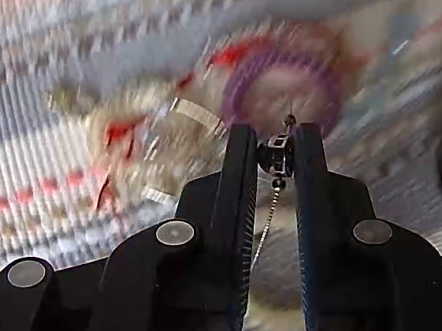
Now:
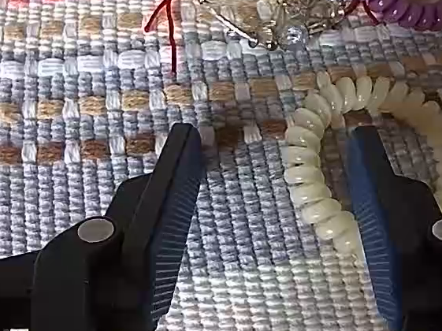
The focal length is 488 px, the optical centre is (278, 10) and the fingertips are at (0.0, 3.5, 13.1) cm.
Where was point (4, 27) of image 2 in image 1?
out of view
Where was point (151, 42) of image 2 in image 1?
[104, 217]
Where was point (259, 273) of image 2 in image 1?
out of view
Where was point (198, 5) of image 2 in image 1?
[129, 182]
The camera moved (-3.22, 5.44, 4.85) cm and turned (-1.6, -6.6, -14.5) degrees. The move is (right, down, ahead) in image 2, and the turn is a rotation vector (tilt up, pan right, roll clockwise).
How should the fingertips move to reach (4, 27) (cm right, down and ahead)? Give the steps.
In image 1: out of view, so can't triangulate
Depth by eye ≈ 14.0 cm
Right of the camera ≈ -8.9 cm
Down from the camera ≈ 0.6 cm
Offset = (right, down, depth) - fingertips = (-8.9, 0.6, 14.0) - (0.0, 3.5, 13.1) = (-8.9, -2.9, 0.9) cm
Would the fingertips close on that exact spot? no
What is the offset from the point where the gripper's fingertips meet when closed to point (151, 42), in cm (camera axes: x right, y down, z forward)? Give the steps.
In image 1: (104, 217)
Lens distortion: too large to triangulate
Depth by eye ≈ 14.7 cm
Right of the camera = (x - centre x) · depth / focal length = (151 - 278) · 14.7 / 488 = -3.8 cm
Down from the camera = (y - centre y) · depth / focal length = (42 - 10) · 14.7 / 488 = 1.0 cm
Offset = (right, down, depth) - fingertips = (-3.8, 1.0, 14.7) - (0.0, 3.5, 13.1) = (-3.8, -2.5, 1.6) cm
Would the fingertips close on that exact spot? no
